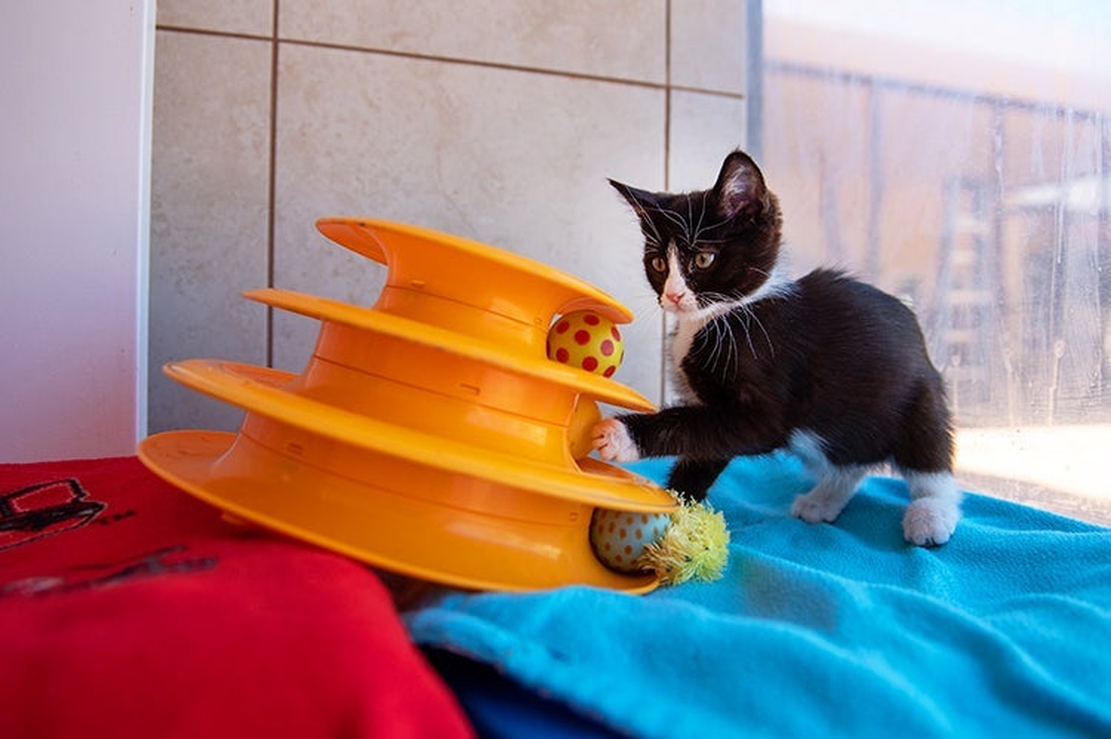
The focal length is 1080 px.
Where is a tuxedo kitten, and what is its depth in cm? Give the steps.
Position in the image: (782, 362)
Edge pixels: (611, 181), (951, 530)
Size in the image = sqrt((951 - 611)**2 + (530 - 181)**2) = 487 px
Physical size ~ 25.4 cm
Distance = focal length * physical size / size in the image = 1080 * 25.4 / 487 = 56.3 cm
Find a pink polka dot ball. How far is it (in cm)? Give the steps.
Position in the image: (587, 342)
Edge pixels: (548, 329), (624, 356)
Size in the image = sqrt((624 - 548)**2 + (356 - 329)**2) = 81 px
Physical size ~ 3.7 cm
Distance = focal length * physical size / size in the image = 1080 * 3.7 / 81 = 49.3 cm
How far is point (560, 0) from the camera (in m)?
0.731
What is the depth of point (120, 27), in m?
0.565
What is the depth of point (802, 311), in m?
0.566
